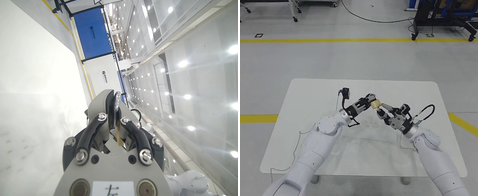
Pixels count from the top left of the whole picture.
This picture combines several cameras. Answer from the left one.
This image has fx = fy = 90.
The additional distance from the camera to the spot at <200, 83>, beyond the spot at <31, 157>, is 5.73 m.
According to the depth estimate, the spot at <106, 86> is 3.03 m from the camera.
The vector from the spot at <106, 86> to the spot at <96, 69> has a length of 0.64 m.
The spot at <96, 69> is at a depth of 2.91 m.
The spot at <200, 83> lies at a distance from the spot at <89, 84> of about 7.41 m.
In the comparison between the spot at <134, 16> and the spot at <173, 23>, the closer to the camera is the spot at <173, 23>.
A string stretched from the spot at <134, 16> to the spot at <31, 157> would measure 12.64 m.
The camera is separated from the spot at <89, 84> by 3.01 m.
